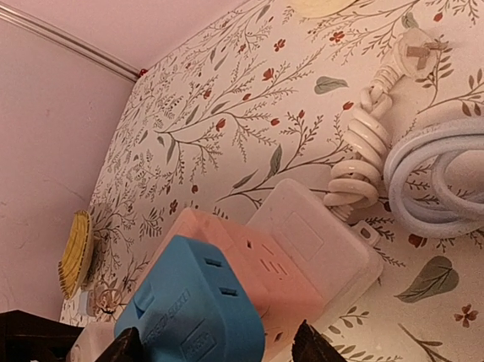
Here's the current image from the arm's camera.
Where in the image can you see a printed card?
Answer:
I don't see the printed card anywhere in the frame.
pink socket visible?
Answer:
Yes.
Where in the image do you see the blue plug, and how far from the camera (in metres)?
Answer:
193,323, 0.077 m
